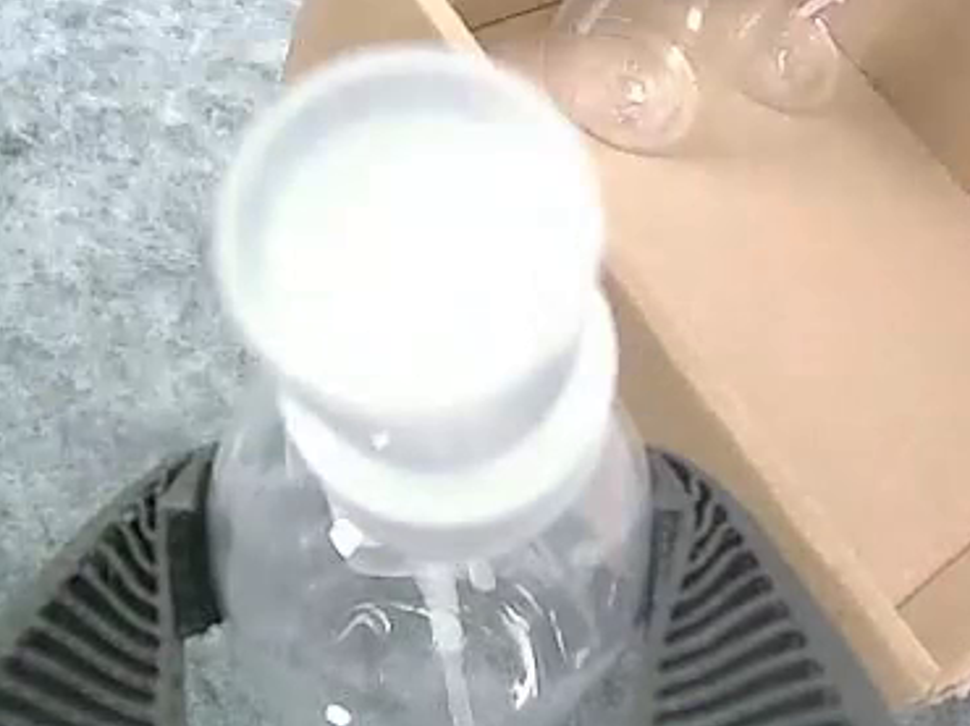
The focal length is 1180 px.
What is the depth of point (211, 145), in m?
0.22
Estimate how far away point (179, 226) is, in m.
0.21
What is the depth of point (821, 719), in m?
0.09
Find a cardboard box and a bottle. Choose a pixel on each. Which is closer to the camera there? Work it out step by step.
Cardboard box: pixel (952, 313), depth ≈ 26.1 cm
Bottle: pixel (405, 339), depth ≈ 6.9 cm
Comparison: 6.9 < 26.1
Closer to the camera: bottle
